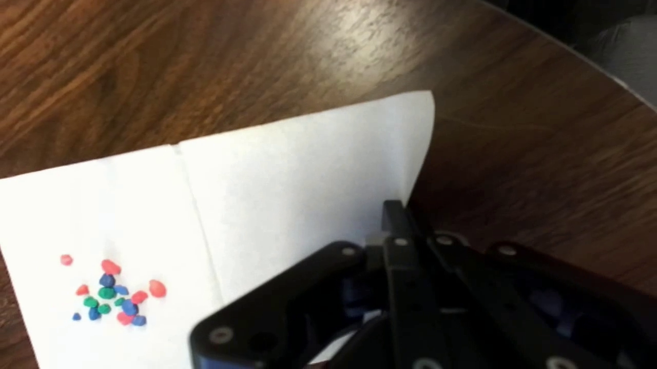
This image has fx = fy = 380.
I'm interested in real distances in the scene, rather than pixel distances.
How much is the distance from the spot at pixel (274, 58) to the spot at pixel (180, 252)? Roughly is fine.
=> 11 cm.
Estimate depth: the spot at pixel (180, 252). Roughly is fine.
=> 19 cm.
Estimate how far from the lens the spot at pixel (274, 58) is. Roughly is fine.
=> 17 cm.
